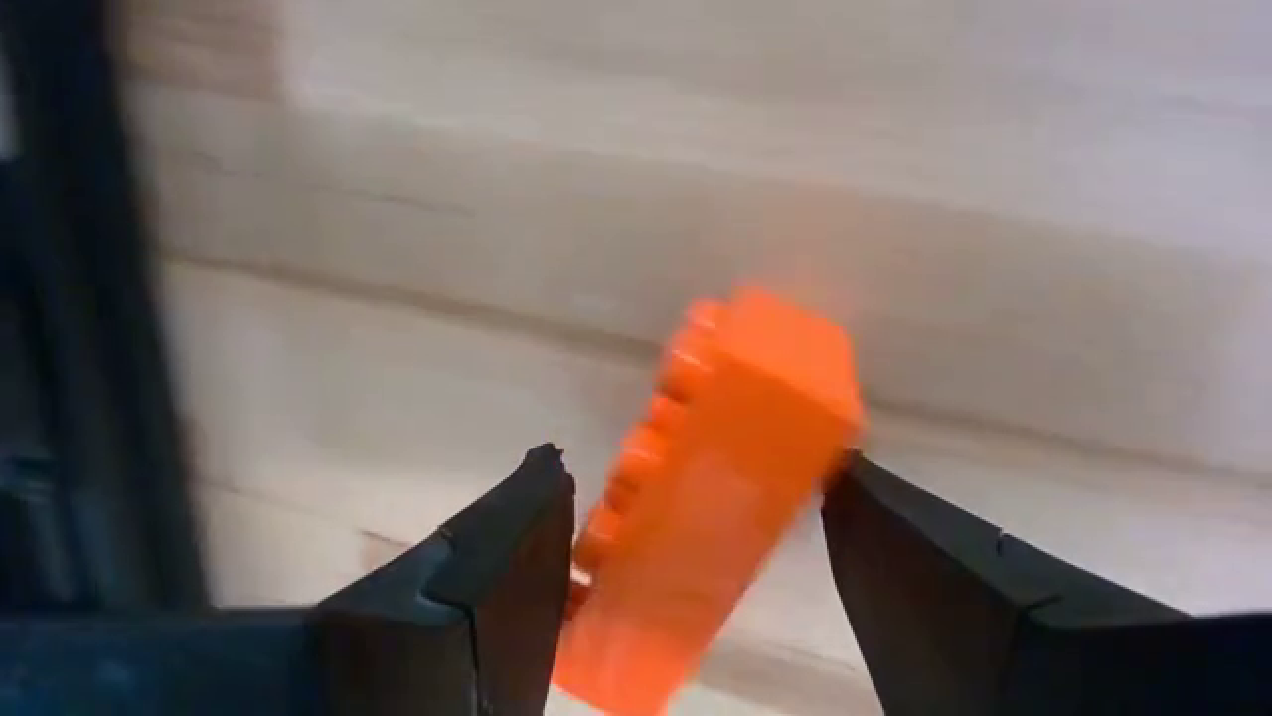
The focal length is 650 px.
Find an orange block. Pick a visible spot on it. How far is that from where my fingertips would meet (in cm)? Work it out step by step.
Where the fingertips would meet: at (701, 477), depth ≈ 11.0 cm
Orange block: at (740, 440), depth ≈ 8.4 cm
Forward = object depth - fingertip depth = 8.4 - 11.0 = -2.6 cm
Right of the fingertips ≈ 0.3 cm
Down from the fingertips ≈ -0.9 cm
Distance = sqrt(forward^2 + right^2 + down^2) = sqrt((-2.6)^2 + 0.3^2 + (-0.9)^2) = 2.8 cm
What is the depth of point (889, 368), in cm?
10.6
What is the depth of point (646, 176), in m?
0.10
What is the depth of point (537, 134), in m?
0.11
